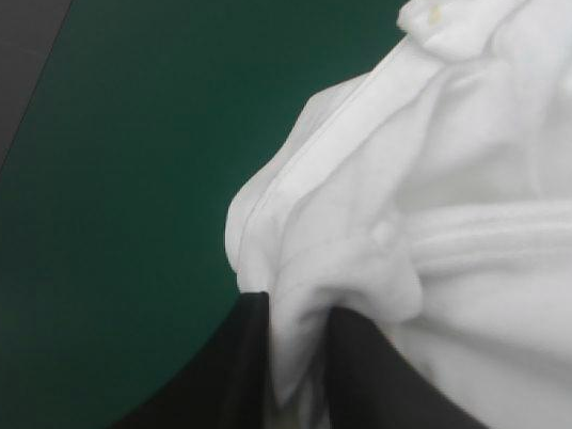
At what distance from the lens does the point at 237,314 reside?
0.106 m

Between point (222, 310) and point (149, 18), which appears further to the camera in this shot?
point (149, 18)

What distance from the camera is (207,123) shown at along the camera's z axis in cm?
28.6

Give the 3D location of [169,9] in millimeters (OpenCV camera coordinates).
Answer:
(-74, -131, 333)

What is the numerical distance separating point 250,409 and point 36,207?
0.386 metres

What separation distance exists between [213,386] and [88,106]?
0.354 metres

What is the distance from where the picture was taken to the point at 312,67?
23.7cm

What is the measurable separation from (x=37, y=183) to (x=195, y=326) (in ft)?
0.785

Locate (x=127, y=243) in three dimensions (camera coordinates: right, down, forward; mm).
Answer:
(-96, 18, 323)

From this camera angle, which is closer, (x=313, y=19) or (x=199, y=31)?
(x=313, y=19)

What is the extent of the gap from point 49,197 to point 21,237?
0.051 m

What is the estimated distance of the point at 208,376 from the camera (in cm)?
8.4

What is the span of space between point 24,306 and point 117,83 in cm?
18.6

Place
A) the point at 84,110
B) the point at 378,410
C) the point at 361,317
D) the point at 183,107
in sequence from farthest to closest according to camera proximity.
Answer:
the point at 84,110
the point at 183,107
the point at 361,317
the point at 378,410

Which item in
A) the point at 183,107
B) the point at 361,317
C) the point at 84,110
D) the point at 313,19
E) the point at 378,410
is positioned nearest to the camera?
the point at 378,410

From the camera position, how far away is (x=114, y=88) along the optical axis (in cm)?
36.8

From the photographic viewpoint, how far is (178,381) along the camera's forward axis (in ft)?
0.272

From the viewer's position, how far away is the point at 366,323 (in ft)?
0.335

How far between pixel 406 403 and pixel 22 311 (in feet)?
1.309

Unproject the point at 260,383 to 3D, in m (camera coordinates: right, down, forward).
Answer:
(-0.005, 0.033, 0.106)

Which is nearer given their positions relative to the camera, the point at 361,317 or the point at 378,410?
the point at 378,410

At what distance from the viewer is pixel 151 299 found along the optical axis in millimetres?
297

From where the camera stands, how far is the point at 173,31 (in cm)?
32.5
